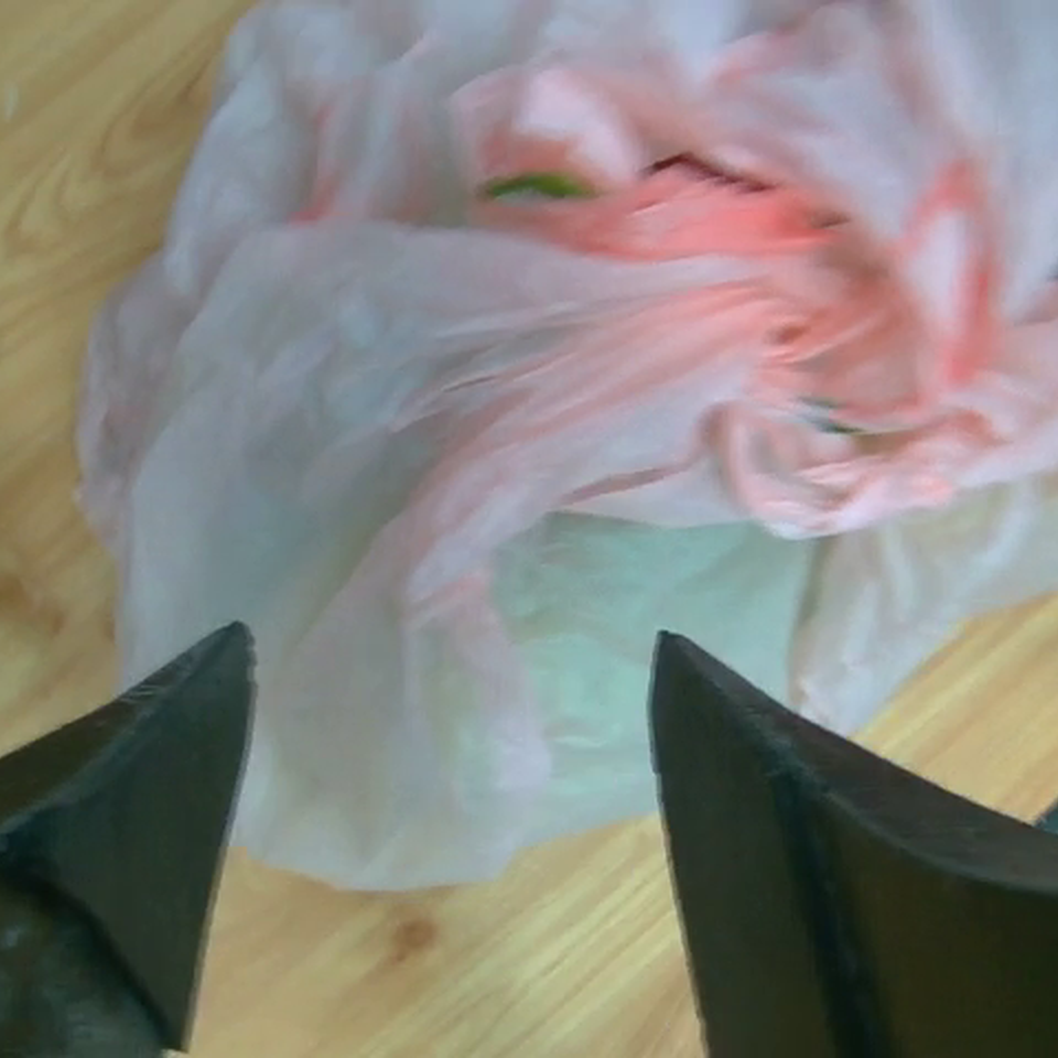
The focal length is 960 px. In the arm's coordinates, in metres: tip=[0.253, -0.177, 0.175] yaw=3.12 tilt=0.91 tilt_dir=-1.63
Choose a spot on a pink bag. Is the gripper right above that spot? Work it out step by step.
Pink bag: pixel (600, 351)
Spot straight below the gripper: (442, 631)
Error right in the picture ≈ 0.028 m
Error up in the picture ≈ 0.052 m
Picture right, in the arm's axes = (cos(yaw), sin(yaw)) = (cos(3.12), sin(3.12)) = (-1.000, 0.022)
Picture up, in the arm's axes = (-sin(yaw), cos(yaw)) = (-0.022, -1.000)
Move = error right × picture right + error up × picture up = 0.028 × (-1.000, 0.022) + 0.052 × (-0.022, -1.000) = (-0.029, -0.051) m
New position = tip + move = (0.253, -0.177) + (-0.029, -0.051) = (0.224, -0.228) m
Distance to move = √((-0.029)² + (-0.051)²) = 0.059 m
Lined up (within 0.02 m)? 0.059 ≥ 0.02, so no
